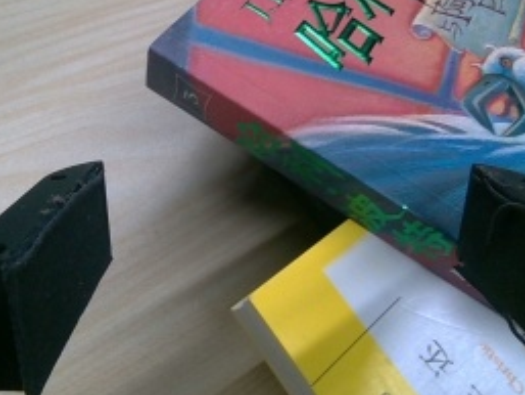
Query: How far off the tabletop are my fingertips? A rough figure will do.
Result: 5cm
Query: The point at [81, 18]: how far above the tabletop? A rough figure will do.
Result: 0cm
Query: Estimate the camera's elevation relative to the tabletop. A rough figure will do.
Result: 15cm
